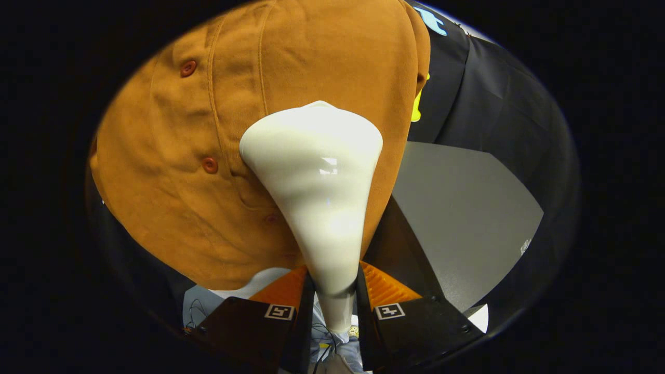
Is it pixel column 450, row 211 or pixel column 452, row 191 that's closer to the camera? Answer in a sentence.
In this photo, of pixel column 450, row 211 and pixel column 452, row 191, the one closer to the camera is pixel column 450, row 211.

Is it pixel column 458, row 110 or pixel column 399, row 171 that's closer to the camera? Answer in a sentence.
In this photo, of pixel column 458, row 110 and pixel column 399, row 171, the one closer to the camera is pixel column 399, row 171.

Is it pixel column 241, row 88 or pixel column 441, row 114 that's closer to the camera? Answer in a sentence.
In this photo, of pixel column 241, row 88 and pixel column 441, row 114, the one closer to the camera is pixel column 241, row 88.

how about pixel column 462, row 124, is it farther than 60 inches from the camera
No

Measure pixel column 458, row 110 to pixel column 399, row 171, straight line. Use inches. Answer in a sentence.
Between pixel column 458, row 110 and pixel column 399, row 171, the distance is 33.6 inches.

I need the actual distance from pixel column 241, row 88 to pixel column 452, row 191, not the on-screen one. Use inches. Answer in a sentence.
The estimated distance from pixel column 452, row 191 to pixel column 241, row 88 is 12.1 inches.

